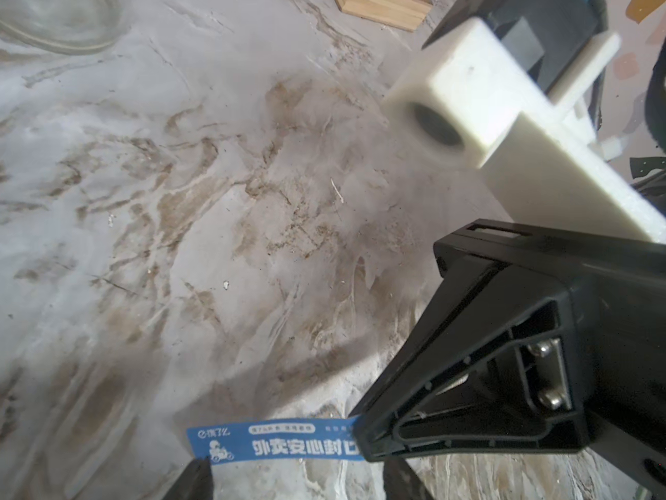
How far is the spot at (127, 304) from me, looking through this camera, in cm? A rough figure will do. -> Approximately 14 cm.
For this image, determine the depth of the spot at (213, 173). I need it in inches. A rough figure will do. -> Estimated at 8 in.
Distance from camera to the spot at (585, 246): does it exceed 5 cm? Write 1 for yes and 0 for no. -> 1
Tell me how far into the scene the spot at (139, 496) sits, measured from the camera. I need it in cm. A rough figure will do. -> 12 cm, roughly.
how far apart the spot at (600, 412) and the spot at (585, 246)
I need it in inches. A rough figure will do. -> approx 2 in
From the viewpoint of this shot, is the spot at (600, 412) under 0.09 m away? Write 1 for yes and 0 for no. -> 0
